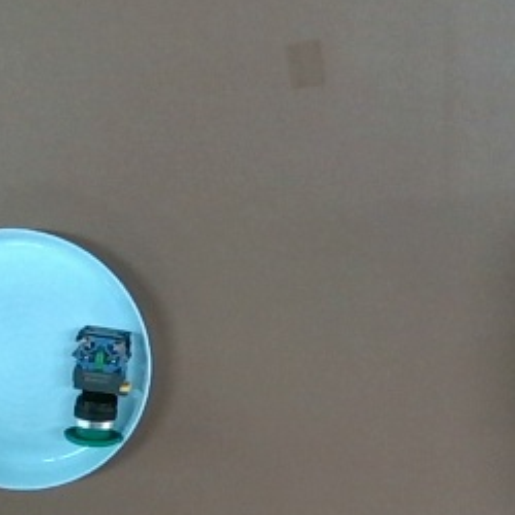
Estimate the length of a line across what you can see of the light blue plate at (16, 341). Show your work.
True size ≈ 18.3 cm
Edges: (16, 229), (16, 489)
Size in the image = 489 − 229 = 260 px
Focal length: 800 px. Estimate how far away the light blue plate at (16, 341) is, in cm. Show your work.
Depth = focal length × true size ÷ size in the image = 800 × 18.3 ÷ 260 = 56.3 cm
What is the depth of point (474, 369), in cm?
56.1
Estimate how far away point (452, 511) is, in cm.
57.9
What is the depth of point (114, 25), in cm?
52.5
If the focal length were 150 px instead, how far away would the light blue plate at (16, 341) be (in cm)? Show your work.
Depth = focal length × true size ÷ size in the image = 150 × 18.3 ÷ 260 = 10.6 cm
